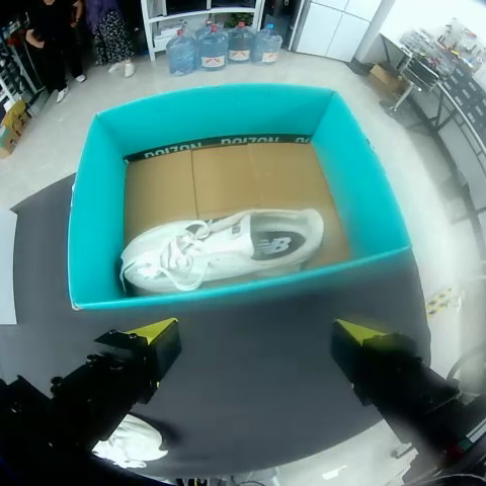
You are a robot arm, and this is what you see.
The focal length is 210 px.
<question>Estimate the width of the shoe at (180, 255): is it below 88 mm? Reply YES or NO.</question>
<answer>YES</answer>
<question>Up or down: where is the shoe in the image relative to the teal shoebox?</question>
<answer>down</answer>
